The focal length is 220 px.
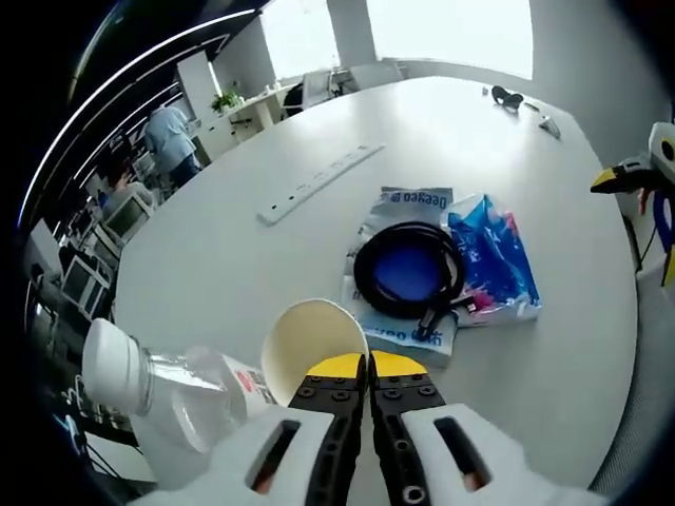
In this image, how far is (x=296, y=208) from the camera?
33.9 centimetres

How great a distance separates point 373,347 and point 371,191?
0.237 meters

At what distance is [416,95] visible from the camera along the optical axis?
0.752m

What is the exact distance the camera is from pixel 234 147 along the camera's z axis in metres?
2.270

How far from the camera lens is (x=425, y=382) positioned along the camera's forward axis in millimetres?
79

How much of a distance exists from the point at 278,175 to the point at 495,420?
51.9 cm

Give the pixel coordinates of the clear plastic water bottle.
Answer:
(169,385)

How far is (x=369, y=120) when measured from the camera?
56.1cm

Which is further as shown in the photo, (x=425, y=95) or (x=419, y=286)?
(x=425, y=95)

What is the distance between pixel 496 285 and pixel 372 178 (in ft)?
0.851

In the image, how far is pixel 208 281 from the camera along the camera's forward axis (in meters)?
0.275

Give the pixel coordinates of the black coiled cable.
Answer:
[411, 269]

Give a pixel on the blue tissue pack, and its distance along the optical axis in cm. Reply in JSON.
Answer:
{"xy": [496, 258], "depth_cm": 18.6}

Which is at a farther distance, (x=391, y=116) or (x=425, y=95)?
(x=425, y=95)

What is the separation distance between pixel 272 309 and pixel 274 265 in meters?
0.064

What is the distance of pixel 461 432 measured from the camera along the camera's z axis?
4.6 centimetres

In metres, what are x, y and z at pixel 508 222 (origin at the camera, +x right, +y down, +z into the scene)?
(0.180, -0.043, 0.223)

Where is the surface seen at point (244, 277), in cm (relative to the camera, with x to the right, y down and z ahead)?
(-15.3, 2.5, 26.8)

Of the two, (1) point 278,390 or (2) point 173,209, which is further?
(2) point 173,209

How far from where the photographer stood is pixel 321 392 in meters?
0.073
